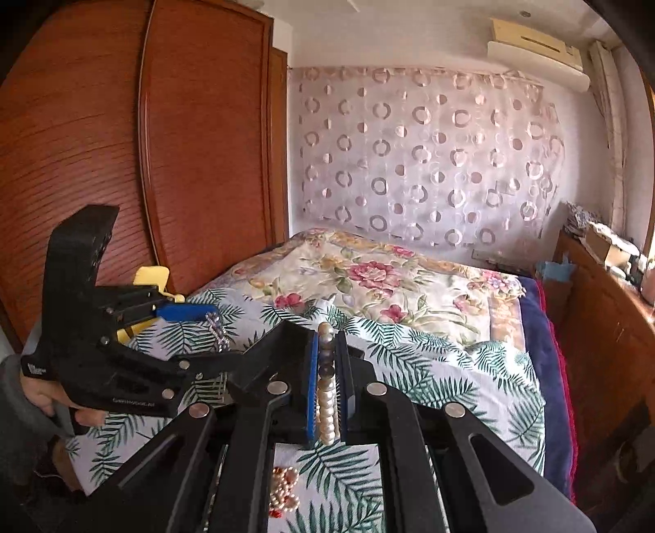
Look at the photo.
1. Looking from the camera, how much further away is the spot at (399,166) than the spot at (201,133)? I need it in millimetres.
Close to 967 millimeters.
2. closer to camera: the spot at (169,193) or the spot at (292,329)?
Looks like the spot at (292,329).
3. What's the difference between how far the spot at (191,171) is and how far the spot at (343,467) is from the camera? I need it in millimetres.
662 millimeters farther.
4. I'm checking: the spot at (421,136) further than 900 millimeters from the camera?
Yes
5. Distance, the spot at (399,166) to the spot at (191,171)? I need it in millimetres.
About 1543 millimeters.
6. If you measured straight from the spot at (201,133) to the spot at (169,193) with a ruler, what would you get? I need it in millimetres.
About 299 millimeters apart.
